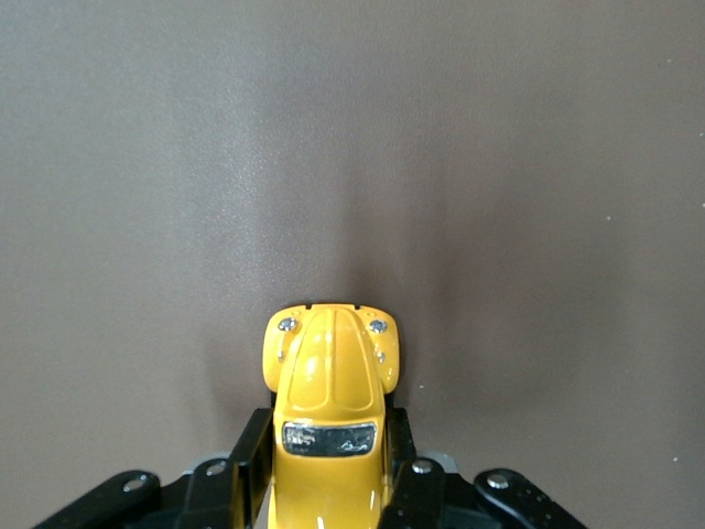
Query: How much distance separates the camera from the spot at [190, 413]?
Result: 16.4 cm.
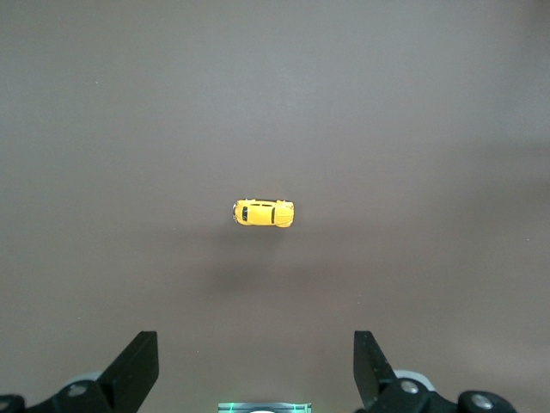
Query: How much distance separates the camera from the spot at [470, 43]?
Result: 56.6 cm.
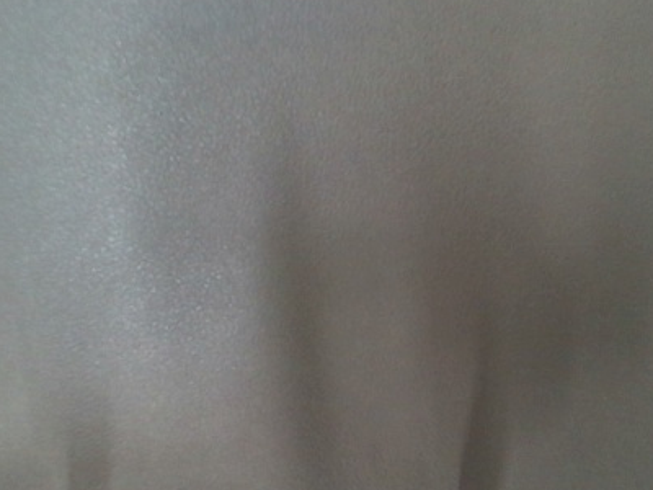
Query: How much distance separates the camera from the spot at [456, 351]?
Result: 14.3 cm.
